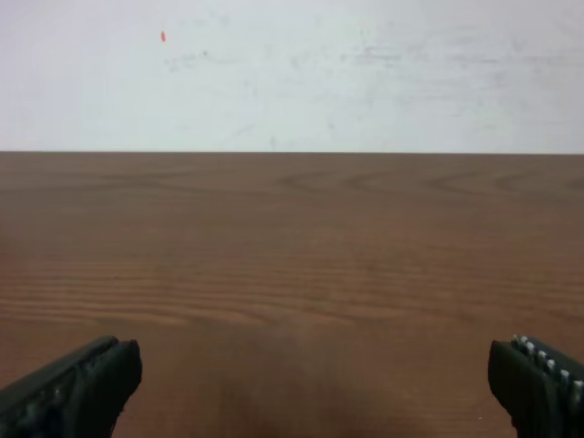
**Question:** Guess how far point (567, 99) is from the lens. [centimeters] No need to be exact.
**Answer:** 56 centimeters.

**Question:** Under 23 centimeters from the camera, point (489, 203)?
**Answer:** No.

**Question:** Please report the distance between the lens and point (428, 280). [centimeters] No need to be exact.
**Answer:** 36 centimeters.

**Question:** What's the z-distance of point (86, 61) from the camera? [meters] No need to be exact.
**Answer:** 0.57 meters.

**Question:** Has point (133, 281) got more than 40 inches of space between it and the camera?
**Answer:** No.

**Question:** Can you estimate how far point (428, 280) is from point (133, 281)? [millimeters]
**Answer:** 274 millimeters.

